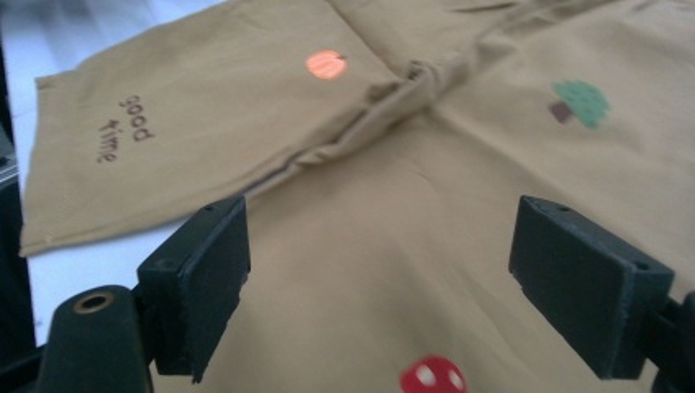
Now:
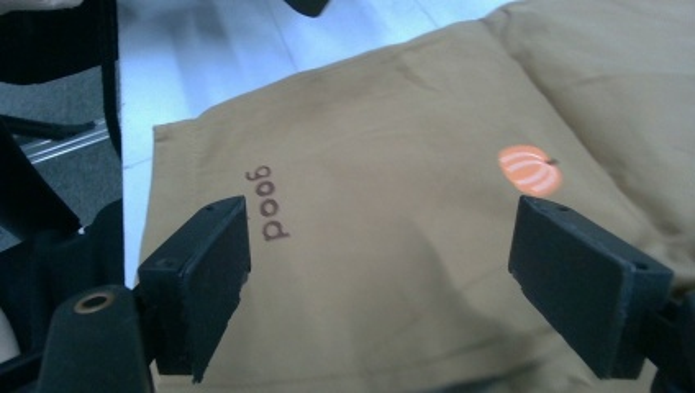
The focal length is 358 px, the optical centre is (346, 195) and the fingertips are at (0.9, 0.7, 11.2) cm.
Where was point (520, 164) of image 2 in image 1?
[320, 62]
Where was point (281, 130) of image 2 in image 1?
[146, 69]
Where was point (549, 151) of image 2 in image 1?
[341, 51]
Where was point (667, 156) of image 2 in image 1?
[410, 40]
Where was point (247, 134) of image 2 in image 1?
[119, 76]
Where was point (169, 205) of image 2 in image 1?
[54, 130]
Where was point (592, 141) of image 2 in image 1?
[369, 41]
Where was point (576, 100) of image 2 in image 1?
[360, 18]
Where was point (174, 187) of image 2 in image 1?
[58, 119]
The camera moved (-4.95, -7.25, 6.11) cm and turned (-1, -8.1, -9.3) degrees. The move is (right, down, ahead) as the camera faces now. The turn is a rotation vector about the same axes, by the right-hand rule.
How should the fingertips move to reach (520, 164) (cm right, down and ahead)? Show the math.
Match in image 1: (320, 62)
Lens distortion: small
Without the rotation = (320, 62) rotated by (1, 8.1, 9.3) degrees = (393, 56)
Shift in x = 393 - 520 = -127 px
Pixels from centre = 393 - 346 = 47 px
Depth = (focal length * move right - pixels from centre * move ahead) / shift = (358 * (-4.95) - 47 * 6.11) / (-127) = (-1772.1 - 287.17) / (-127) = -2059.27 / (-127) = 16.2 cm
Right of the camera = (x - centre x) * depth / focal length = (520 - 346) * 16.2 / 358 = 7.9 cm
Down from the camera = (y - centre y) * depth / focal length = (164 - 195) * 16.2 / 358 = -1.4 cm
From the fingertips = (right, down, depth) - fingertips = (7.9, -1.4, 16.2) - (0.9, 0.7, 11.2) = (7.0, -2.1, 5.0) cm
Is that point where the fingertips would close? no
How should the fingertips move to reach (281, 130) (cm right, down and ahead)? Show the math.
Match in image 1: (146, 69)
Lens distortion: small
Without the rotation = (146, 69) rotated by (1, 8.1, 9.3) degrees = (228, 45)
Shift in y = 45 - 130 = -85 px
Pixels from centre = 45 - 195 = -150 px
Depth = (focal length * move down - pixels from centre * move ahead) / shift = (358 * (-7.25) - (-150) * 6.11) / (-85) = (-2595.5 - (-916.5)) / (-85) = -1679 / (-85) = 19.8 cm
Right of the camera = (x - centre x) * depth / focal length = (281 - 346) * 19.8 / 358 = -3.6 cm
Down from the camera = (y - centre y) * depth / focal length = (130 - 195) * 19.8 / 358 = -3.6 cm
From the fingertips = (right, down, depth) - fingertips = (-3.6, -3.6, 19.8) - (0.9, 0.7, 11.2) = (-4.5, -4.3, 8.6) cm
Is that point where the fingertips would close? no
